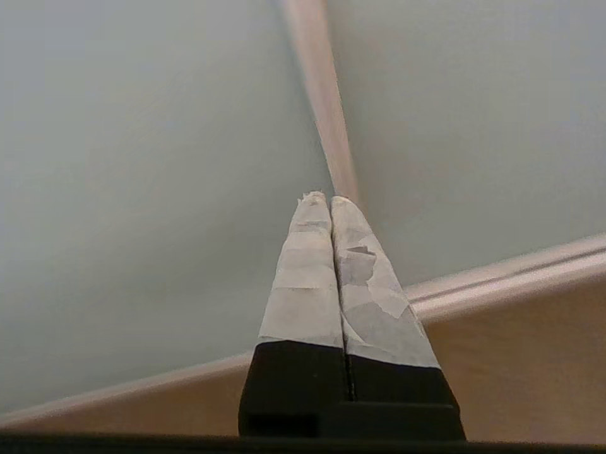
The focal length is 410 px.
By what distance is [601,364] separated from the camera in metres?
0.718

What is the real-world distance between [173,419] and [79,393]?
179 mm

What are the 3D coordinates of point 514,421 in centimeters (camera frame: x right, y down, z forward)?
(35.7, 33.0, 69.2)

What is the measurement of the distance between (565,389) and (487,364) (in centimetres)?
12.8

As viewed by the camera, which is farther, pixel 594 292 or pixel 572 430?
pixel 594 292

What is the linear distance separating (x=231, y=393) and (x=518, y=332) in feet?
1.795

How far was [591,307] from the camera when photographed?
0.766m

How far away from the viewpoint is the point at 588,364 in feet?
2.362

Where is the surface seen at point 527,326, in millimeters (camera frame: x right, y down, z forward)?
(415, 186, 761)

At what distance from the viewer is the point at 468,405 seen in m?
0.711

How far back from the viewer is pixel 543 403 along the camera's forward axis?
699 millimetres

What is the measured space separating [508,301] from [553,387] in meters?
0.159

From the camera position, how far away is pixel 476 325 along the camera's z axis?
2.528 feet

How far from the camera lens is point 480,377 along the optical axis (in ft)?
2.395

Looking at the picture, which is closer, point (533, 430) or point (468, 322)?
point (533, 430)

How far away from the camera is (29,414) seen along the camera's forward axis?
750 millimetres
